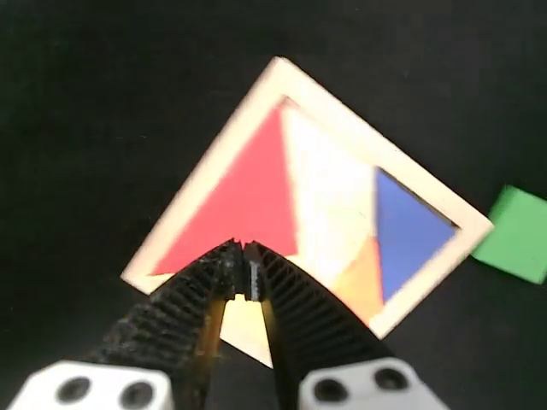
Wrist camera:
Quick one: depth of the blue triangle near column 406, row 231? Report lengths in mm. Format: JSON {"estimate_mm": 181}
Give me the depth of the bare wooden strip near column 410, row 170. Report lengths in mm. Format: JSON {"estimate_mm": 169}
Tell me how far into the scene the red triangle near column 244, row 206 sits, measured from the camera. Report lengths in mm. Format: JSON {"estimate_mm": 175}
